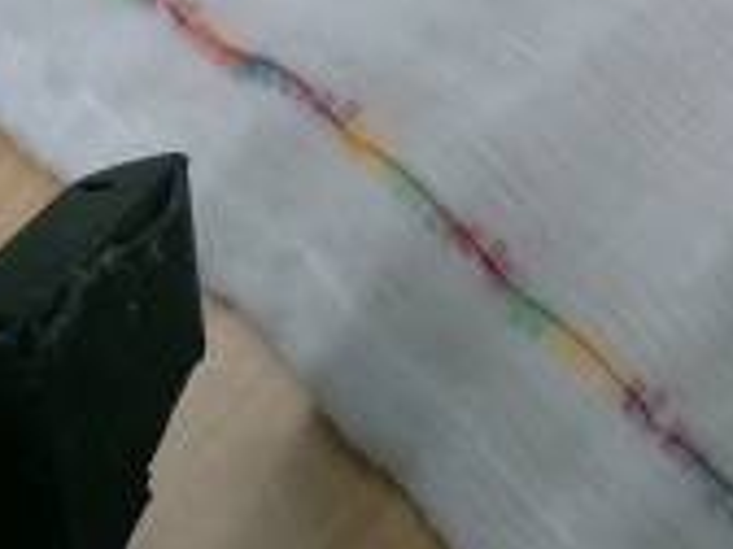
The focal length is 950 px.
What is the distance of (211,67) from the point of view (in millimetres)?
142

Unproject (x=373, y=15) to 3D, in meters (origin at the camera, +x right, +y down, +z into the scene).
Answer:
(0.001, -0.038, 0.139)

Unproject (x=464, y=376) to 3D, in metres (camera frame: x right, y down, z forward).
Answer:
(0.013, 0.013, 0.119)

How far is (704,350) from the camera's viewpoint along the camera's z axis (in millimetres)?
113

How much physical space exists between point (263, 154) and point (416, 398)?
41mm

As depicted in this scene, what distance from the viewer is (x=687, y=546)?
108 millimetres

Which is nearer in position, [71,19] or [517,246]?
[517,246]

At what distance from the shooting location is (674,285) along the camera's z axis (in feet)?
0.380

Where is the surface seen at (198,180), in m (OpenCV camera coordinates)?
(-0.023, -0.013, 0.136)

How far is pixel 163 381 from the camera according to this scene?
95 mm

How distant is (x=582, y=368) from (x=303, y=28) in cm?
6.5

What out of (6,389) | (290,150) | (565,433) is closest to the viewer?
(6,389)

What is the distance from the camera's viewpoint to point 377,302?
12.5 centimetres

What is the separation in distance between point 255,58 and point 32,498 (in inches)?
3.24

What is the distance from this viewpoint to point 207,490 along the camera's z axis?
0.121m

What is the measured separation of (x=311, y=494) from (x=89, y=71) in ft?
0.238

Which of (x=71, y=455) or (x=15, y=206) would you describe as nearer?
(x=71, y=455)

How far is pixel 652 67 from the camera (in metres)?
0.125

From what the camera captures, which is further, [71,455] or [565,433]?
[565,433]

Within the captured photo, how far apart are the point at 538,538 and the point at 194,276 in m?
0.050

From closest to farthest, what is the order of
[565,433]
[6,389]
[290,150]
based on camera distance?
[6,389] → [565,433] → [290,150]

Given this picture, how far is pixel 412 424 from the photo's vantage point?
11.9 centimetres

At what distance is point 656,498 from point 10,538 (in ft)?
0.231
